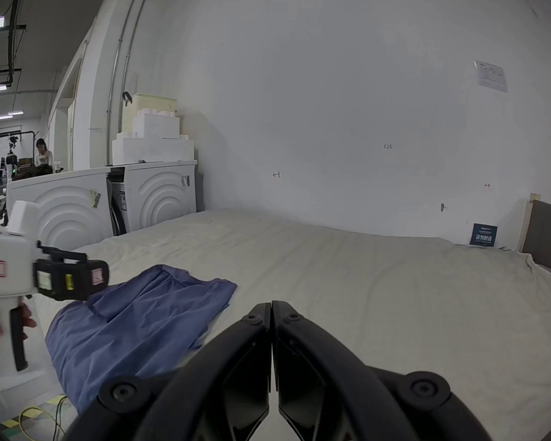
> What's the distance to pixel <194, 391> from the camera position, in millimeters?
roughly 44 millimeters
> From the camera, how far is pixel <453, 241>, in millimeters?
roughly 892 millimeters
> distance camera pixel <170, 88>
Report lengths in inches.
roughly 60.9 inches
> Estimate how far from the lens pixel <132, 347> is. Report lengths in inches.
roughly 12.1 inches
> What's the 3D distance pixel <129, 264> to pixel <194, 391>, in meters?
roughly 0.749 meters
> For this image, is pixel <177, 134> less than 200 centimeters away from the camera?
yep
